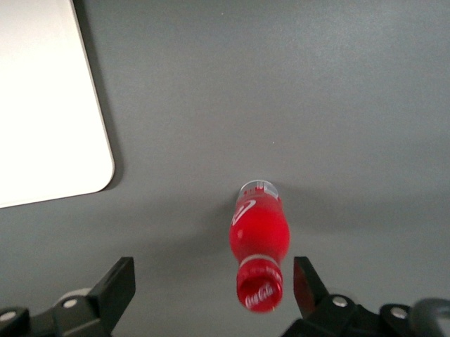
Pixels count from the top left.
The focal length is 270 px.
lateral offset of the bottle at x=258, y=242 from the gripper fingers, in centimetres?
right 3.0 cm
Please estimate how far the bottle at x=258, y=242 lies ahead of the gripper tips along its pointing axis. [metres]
~0.033 m
